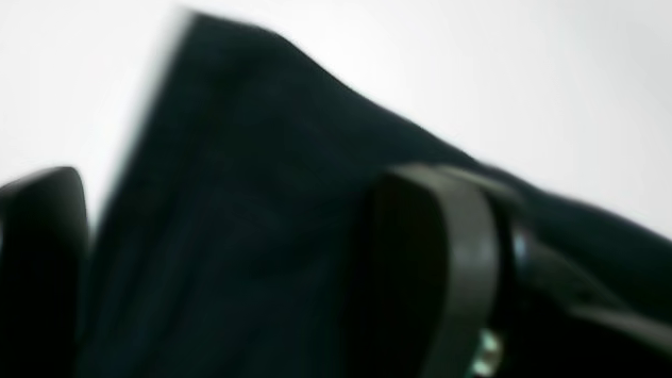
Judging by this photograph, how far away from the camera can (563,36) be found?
16.4 cm

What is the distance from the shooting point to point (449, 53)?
6.16 inches

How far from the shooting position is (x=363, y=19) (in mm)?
155

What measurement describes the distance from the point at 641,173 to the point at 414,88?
2.29 inches

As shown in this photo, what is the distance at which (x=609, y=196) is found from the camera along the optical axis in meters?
0.151

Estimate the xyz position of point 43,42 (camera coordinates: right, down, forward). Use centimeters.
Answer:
(-7.3, -3.7, 13.8)

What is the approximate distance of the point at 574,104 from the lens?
0.158m

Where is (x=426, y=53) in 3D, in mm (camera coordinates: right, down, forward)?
(22, -34, 155)

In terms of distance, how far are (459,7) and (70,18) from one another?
3.94 inches

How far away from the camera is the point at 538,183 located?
150 mm

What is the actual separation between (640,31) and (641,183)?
0.042 meters

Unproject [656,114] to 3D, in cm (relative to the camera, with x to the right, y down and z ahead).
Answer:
(7.8, -1.8, 16.1)

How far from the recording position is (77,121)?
132mm

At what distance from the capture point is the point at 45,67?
13.6 centimetres

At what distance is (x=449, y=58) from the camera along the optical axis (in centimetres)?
15.6
